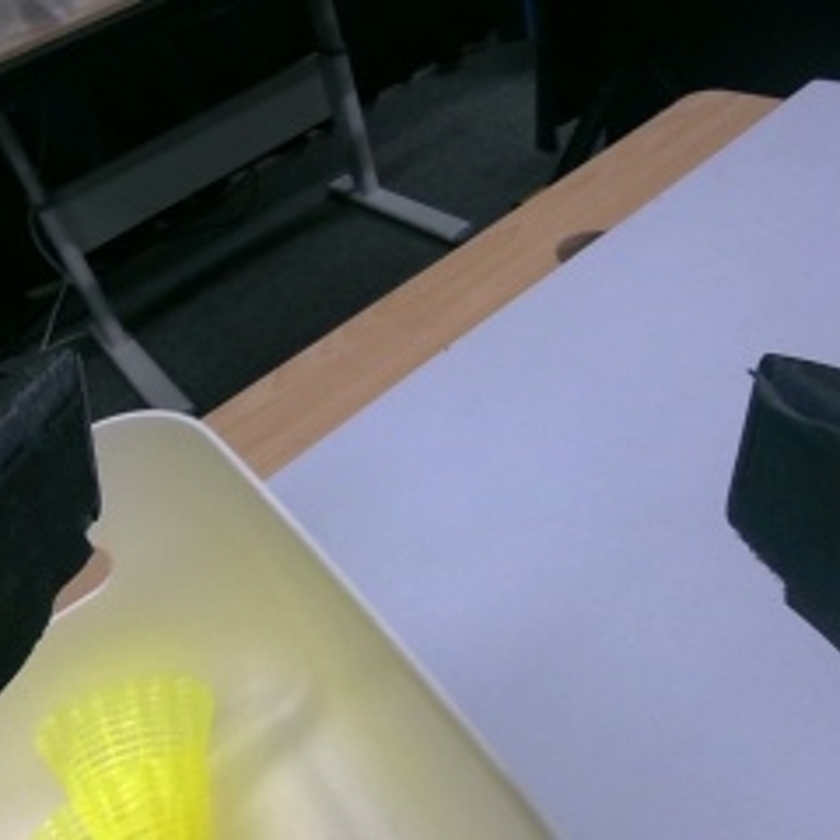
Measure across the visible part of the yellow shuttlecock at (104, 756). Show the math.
Real size ≈ 6.1 cm
Edge pixels: (43, 756), (208, 756)
Size in the image = 208 − 43 = 165 px
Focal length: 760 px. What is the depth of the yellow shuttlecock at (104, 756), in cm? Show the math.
Distance from the camera = focal length × real size ÷ size in the image = 760 × 6.1 ÷ 165 = 28.1 cm
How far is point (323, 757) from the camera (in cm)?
29.4
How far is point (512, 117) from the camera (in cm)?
215.0
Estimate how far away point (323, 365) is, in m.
0.505
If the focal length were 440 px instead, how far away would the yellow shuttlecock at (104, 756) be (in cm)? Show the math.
Distance from the camera = focal length × real size ÷ size in the image = 440 × 6.1 ÷ 165 = 16.3 cm
